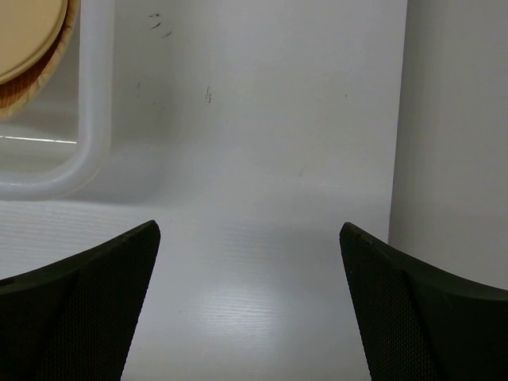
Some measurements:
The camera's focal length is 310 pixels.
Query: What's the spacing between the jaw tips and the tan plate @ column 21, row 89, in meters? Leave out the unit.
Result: 0.24
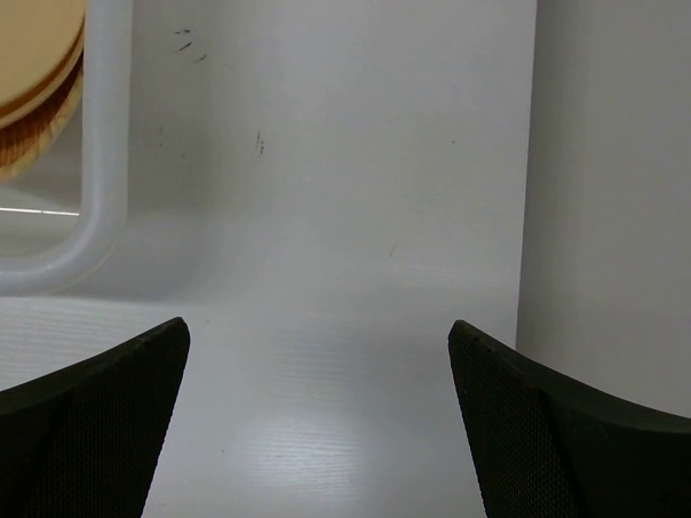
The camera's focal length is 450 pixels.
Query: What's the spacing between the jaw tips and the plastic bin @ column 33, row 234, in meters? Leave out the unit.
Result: 0.26
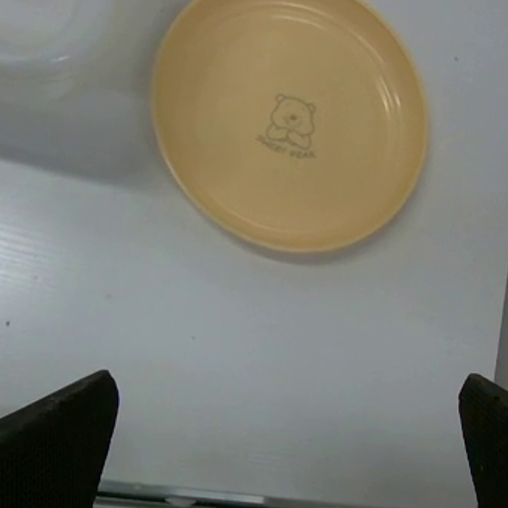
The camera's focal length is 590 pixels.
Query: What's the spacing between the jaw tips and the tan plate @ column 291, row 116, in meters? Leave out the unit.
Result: 0.32
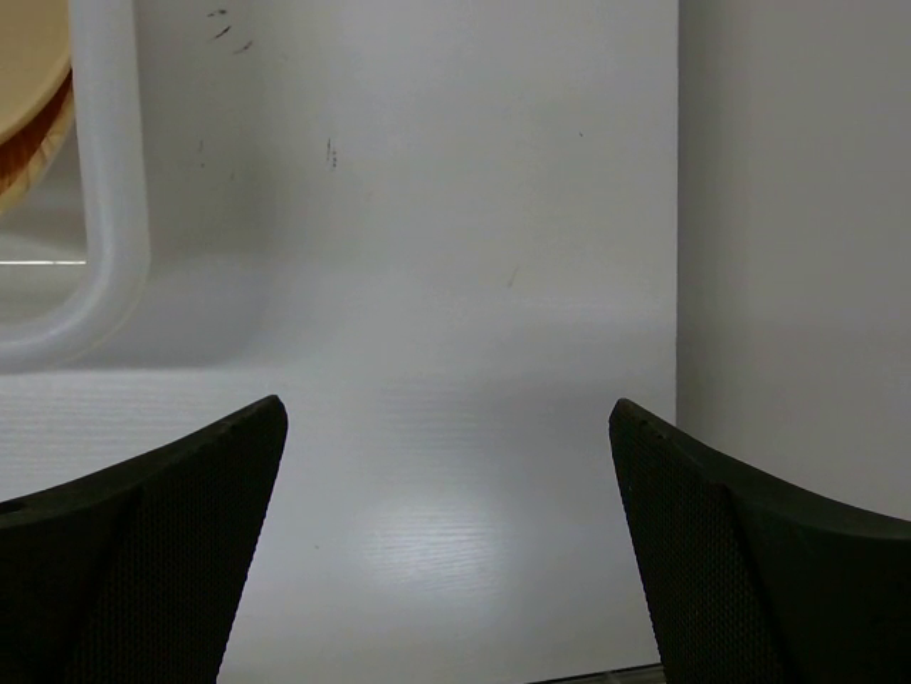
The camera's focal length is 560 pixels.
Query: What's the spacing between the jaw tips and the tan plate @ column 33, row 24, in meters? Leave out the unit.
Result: 0.27
